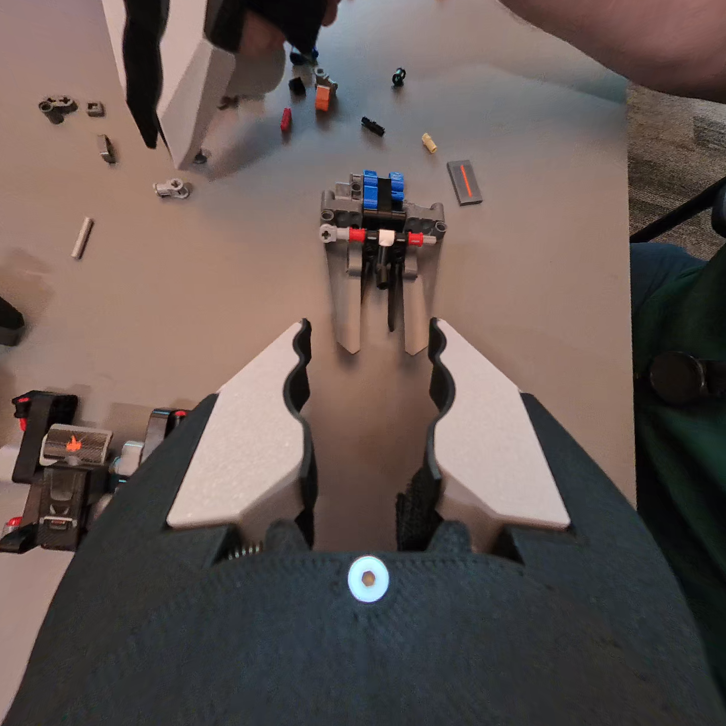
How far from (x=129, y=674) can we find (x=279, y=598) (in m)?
0.019

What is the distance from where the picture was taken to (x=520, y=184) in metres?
0.219

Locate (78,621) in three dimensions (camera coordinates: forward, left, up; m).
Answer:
(0.050, 0.042, -0.038)

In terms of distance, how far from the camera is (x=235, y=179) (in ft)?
0.638

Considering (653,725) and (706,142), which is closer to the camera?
(653,725)

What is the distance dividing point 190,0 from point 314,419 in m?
0.176

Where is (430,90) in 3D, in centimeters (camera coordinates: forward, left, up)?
(22.4, -4.8, 19.6)

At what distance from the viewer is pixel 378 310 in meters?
0.190

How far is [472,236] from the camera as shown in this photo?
20.7 centimetres

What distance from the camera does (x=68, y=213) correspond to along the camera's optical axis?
17.9cm

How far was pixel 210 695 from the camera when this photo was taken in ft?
0.133

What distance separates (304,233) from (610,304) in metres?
0.204

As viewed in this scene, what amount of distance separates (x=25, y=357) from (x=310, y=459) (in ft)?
0.592

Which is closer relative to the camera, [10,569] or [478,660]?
[478,660]

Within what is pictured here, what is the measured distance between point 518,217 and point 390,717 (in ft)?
0.808

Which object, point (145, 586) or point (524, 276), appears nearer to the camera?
point (145, 586)

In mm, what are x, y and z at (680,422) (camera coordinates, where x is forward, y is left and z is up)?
(180, -180, -33)

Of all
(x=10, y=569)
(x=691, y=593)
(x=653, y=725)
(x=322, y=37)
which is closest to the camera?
(x=653, y=725)

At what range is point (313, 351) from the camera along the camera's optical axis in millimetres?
181

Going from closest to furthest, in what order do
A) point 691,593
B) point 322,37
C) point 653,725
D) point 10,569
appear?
1. point 653,725
2. point 10,569
3. point 691,593
4. point 322,37

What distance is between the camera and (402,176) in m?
0.190

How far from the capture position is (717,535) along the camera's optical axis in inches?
6.62

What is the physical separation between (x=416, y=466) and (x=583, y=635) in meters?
0.134
